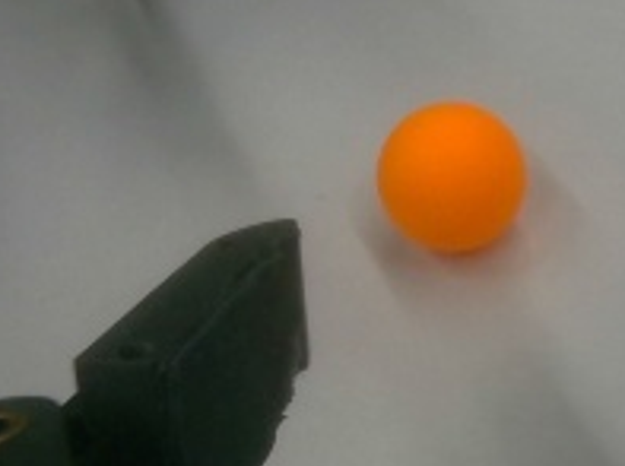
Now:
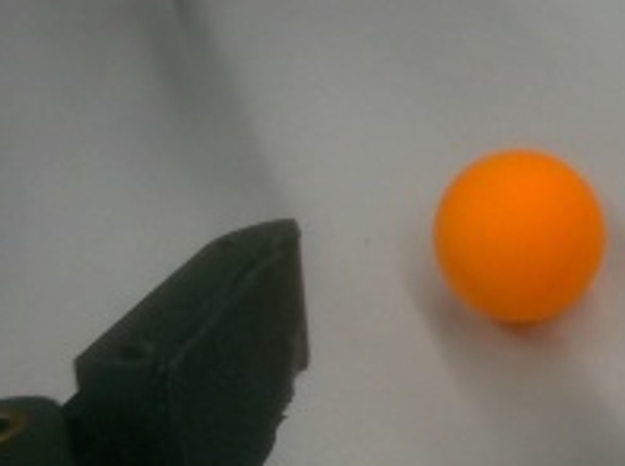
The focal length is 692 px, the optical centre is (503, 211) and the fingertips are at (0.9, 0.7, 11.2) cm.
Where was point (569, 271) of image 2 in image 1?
[497, 203]
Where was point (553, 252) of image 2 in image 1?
[482, 186]
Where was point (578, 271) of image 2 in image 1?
[506, 204]
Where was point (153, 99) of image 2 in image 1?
[125, 89]
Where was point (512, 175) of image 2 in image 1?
[445, 123]
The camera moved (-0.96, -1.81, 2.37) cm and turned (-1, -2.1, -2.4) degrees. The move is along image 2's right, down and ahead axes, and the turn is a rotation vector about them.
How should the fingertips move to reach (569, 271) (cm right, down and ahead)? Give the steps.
Same point in image 1: (497, 203)
Lens distortion: small
Corrected for the turn = (497, 203) rotated by (1, 2.1, 2.4) degrees = (523, 191)
Parallax in y = 191 - 271 = -80 px
Pixels from centre = 191 - 211 = -20 px
Depth = (focal length × move down - pixels from centre × move ahead) / parallax = (692 × (-1.81) - (-20) × 2.37) / (-80) = (-1252.52 - (-47.4)) / (-80) = -1205.12 / (-80) = 15.1 cm
Right of the camera = (x - centre x) × depth / focal length = (569 - 503) × 15.1 / 692 = 1.4 cm
Down from the camera = (y - centre y) × depth / focal length = (271 - 211) × 15.1 / 692 = 1.3 cm
Offset = (right, down, depth) - fingertips = (1.4, 1.3, 15.1) - (0.9, 0.7, 11.2) = (0.5, 0.6, 3.9) cm
Between the fingers? no
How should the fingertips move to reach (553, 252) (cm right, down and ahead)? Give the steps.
Same point in image 1: (482, 186)
Lens distortion: small
Corrected for the turn = (482, 186) rotated by (1, 2.1, 2.4) degrees = (509, 174)
Parallax in y = 174 - 252 = -78 px
Pixels from centre = 174 - 211 = -37 px
Depth = (focal length × move down - pixels from centre × move ahead) / parallax = (692 × (-1.81) - (-37) × 2.37) / (-78) = (-1252.52 - (-87.69)) / (-78) = -1164.83 / (-78) = 14.9 cm
Right of the camera = (x - centre x) × depth / focal length = (553 - 503) × 14.9 / 692 = 1.1 cm
Down from the camera = (y - centre y) × depth / focal length = (252 - 211) × 14.9 / 692 = 0.9 cm
Offset = (right, down, depth) - fingertips = (1.1, 0.9, 14.9) - (0.9, 0.7, 11.2) = (0.2, 0.2, 3.7) cm
Between the fingers? no
